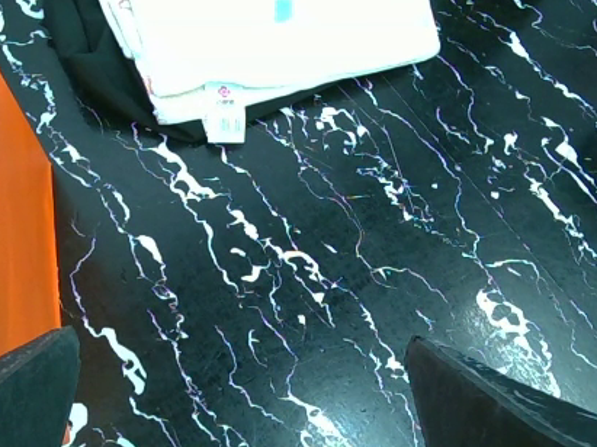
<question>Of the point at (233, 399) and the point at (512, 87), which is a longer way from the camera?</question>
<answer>The point at (512, 87).</answer>
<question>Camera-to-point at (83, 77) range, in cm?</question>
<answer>About 43.3 cm.</answer>
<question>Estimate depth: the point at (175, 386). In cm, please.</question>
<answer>About 37.0 cm.</answer>
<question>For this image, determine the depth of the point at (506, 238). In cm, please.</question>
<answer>About 45.2 cm.</answer>
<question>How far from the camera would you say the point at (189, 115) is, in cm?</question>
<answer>About 43.5 cm.</answer>
